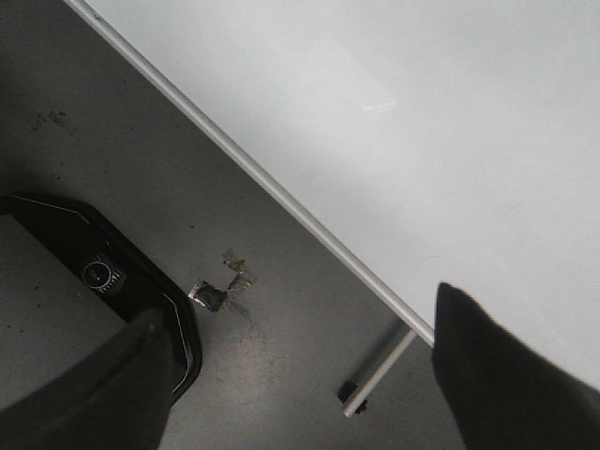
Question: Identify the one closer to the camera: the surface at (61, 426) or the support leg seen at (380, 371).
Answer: The surface at (61, 426).

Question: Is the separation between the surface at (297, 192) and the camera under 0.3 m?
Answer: No.

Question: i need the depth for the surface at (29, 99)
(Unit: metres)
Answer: 1.059 m.

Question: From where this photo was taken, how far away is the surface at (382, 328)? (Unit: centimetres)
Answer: 110.3 cm.

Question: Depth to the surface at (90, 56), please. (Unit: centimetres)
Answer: 108.1 cm.

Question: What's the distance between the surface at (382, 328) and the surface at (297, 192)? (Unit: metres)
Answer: 0.780 m.

